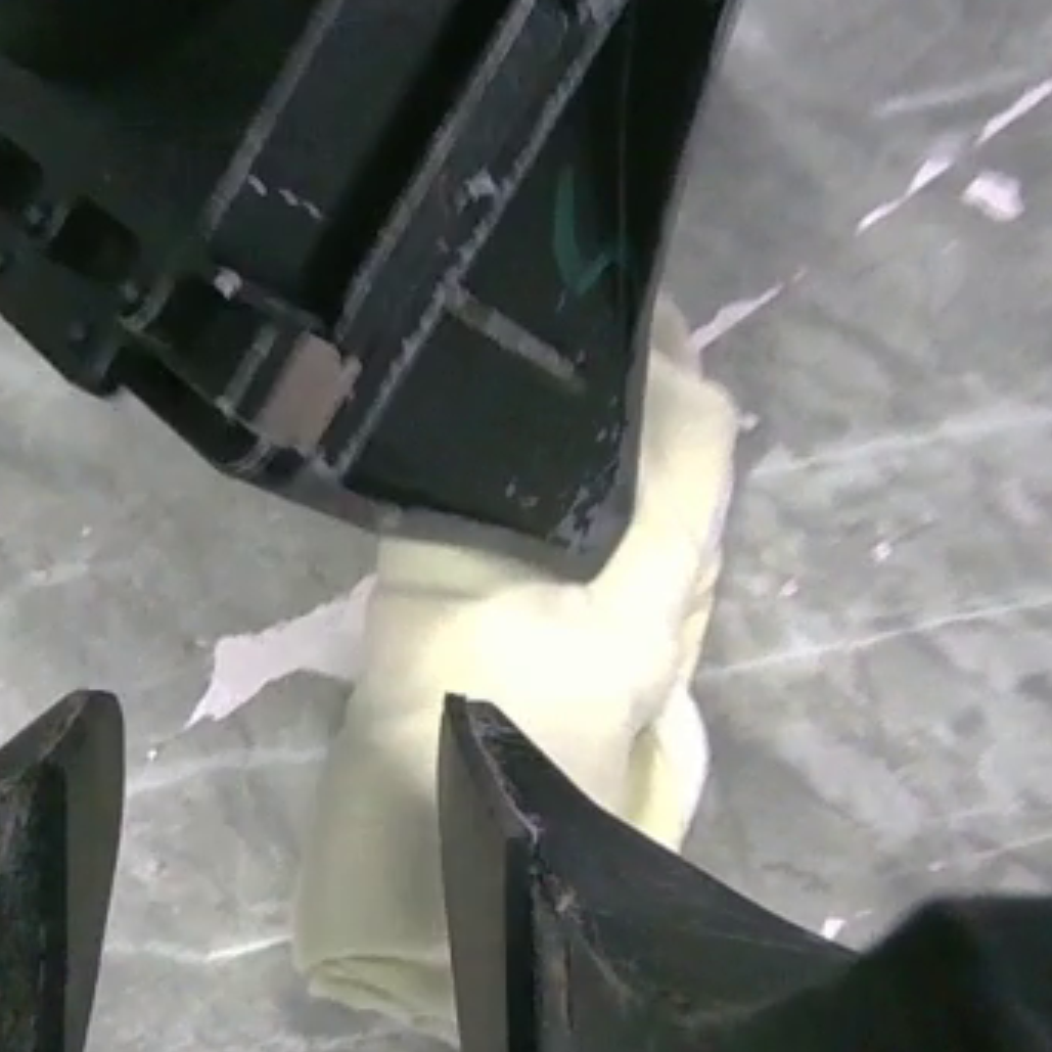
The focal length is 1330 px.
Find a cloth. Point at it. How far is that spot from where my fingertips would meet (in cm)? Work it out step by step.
Where the fingertips would meet: pixel (282, 729), depth ~ 14.9 cm
Cloth: pixel (575, 651), depth ~ 19.5 cm
Forward = object depth - fingertip depth = 19.5 - 14.9 = 4.6 cm
Right of the fingertips ~ 4.1 cm
Down from the fingertips ~ -0.5 cm
Straight-line distance = sqrt(forward**2 + right**2 + down**2) = sqrt(4.6**2 + 4.1**2 + (-0.5)**2) = 6.2 cm
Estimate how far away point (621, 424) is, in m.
0.17
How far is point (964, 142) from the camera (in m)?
0.21
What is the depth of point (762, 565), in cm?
20.8
